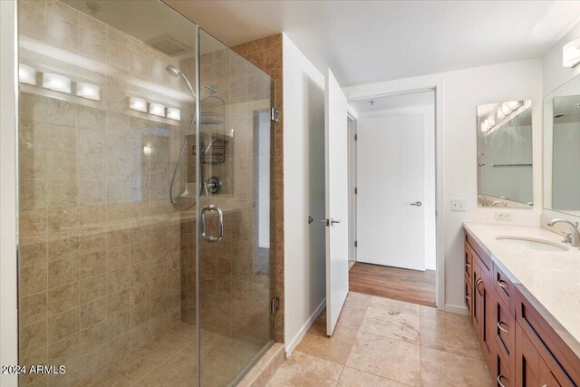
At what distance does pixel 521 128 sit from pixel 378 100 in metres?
1.46

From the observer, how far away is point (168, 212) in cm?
178

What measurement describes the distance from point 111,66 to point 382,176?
3.29 metres

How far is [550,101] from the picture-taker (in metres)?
2.05

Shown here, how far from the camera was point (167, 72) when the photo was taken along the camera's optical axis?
1704 mm

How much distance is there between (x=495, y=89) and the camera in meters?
2.35

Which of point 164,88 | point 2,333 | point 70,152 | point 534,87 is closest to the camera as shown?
point 2,333

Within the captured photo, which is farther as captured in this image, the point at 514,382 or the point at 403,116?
the point at 403,116

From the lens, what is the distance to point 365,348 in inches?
78.2

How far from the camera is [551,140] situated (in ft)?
6.73

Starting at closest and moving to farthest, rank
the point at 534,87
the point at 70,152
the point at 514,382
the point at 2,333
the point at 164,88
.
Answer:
the point at 2,333 → the point at 514,382 → the point at 70,152 → the point at 164,88 → the point at 534,87

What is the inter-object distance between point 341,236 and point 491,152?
152 cm

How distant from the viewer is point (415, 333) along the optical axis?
85.7 inches

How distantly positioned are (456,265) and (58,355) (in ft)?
9.94

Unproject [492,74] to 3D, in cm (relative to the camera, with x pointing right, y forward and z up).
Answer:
(178, 235, 105)

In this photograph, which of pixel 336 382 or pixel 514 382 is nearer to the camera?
pixel 514 382

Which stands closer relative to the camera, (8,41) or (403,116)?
(8,41)

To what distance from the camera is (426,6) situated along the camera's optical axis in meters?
1.57

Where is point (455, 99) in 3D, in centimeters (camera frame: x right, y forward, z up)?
(154, 248, 88)

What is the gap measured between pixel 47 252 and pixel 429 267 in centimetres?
399

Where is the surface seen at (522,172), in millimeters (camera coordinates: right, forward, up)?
(1968, 2262, 176)

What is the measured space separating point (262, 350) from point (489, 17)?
260 cm

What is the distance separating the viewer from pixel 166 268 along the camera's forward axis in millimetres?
1880
